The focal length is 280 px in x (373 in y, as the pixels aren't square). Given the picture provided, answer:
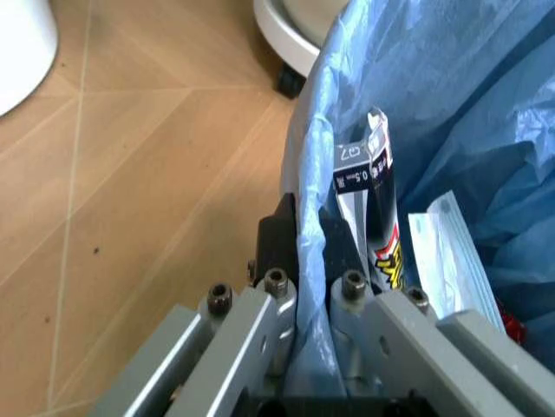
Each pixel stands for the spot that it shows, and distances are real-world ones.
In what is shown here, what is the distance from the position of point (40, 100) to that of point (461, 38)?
0.63 metres

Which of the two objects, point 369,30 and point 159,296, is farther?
point 159,296

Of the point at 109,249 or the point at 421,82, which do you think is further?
the point at 109,249

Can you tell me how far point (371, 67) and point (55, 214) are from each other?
18.67 inches

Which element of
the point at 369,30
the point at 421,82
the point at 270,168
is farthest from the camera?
the point at 270,168

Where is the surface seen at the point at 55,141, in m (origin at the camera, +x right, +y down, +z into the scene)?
(-0.372, -0.085, 0.471)

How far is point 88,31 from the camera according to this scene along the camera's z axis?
58.2 cm

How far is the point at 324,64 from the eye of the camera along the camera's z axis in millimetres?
123

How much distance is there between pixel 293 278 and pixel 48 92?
0.61 m

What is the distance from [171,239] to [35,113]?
0.998 feet

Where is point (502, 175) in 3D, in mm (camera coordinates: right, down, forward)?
(152, -16, 185)

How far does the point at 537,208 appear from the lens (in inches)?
7.01

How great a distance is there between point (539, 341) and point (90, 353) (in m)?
0.46

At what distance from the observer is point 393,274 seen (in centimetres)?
16.9

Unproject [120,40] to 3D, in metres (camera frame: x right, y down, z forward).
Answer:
(-0.326, -0.266, 0.590)

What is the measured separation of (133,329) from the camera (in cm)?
38.3

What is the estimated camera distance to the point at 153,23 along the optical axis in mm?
626

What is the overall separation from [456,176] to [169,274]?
37.5cm

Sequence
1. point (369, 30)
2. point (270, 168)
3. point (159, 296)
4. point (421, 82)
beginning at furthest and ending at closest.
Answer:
point (270, 168) → point (159, 296) → point (421, 82) → point (369, 30)

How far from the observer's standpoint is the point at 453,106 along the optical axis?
7.24 inches

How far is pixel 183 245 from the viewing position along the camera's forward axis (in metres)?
0.44

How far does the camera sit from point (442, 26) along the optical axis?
0.16 metres

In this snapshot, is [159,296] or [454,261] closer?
[454,261]
